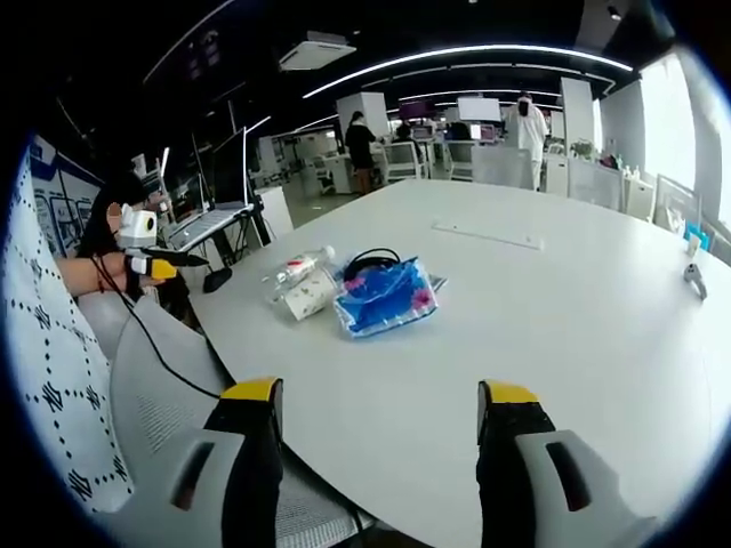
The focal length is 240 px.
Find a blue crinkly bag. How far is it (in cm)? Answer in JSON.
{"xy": [382, 299], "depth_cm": 34.0}
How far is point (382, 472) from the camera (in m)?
0.18
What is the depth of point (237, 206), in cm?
63.8
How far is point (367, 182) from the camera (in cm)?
364.7
